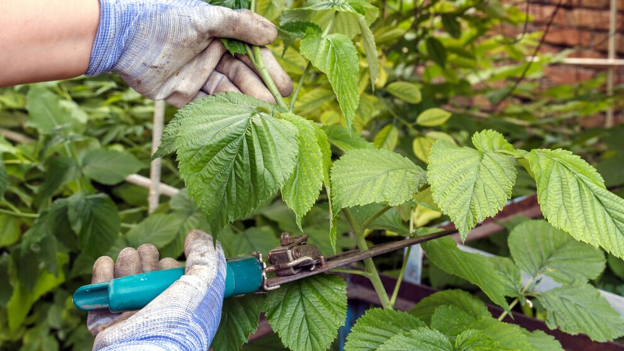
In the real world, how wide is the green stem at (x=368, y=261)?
I'd put it at 0.007 m.

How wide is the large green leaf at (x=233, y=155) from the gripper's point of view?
I'd put it at 0.113 m.

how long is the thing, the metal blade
0.184 m end to end.

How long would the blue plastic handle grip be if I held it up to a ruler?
About 0.162 m, I think.

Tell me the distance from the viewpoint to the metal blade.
Maybe 0.721 m.

